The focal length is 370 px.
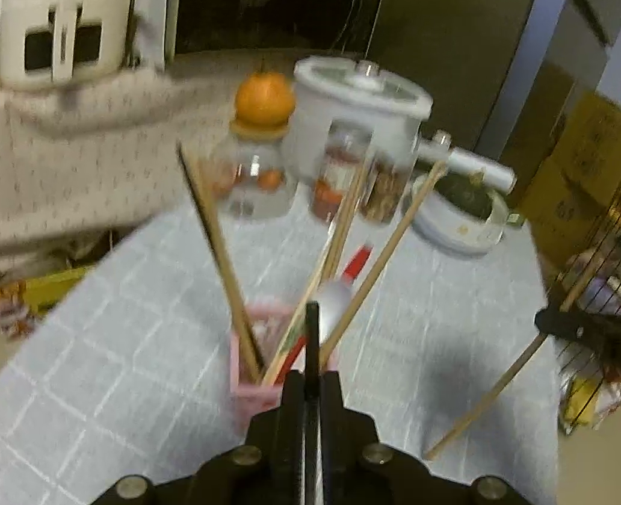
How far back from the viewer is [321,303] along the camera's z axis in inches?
10.61

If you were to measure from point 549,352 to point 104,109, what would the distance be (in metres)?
0.796

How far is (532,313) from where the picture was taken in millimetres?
501

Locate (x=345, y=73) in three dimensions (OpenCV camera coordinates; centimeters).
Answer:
(6.0, -31.6, 59.4)

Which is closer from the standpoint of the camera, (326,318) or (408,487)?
(408,487)

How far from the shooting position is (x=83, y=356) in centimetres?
31.4

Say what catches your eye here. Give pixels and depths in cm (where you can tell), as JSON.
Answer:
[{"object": "stick", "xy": [488, 398]}, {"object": "black chopstick", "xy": [310, 327], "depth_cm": 13.1}, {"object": "white spoon", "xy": [336, 298], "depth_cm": 26.3}, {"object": "pink utensil basket", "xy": [257, 393], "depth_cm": 23.2}]

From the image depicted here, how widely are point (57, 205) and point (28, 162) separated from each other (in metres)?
0.097

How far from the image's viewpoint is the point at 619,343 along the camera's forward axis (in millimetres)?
133

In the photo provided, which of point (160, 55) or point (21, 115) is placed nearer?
point (21, 115)

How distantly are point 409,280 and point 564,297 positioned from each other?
41.6 cm

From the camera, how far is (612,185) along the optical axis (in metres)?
0.826

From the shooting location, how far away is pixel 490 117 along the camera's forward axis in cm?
75.7

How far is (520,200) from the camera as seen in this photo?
1181 millimetres

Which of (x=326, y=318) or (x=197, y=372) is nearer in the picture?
(x=326, y=318)

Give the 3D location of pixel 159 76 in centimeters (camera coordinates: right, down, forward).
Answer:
(-26.0, -31.3, 55.6)

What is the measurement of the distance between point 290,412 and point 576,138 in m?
1.295

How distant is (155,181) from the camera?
649 millimetres
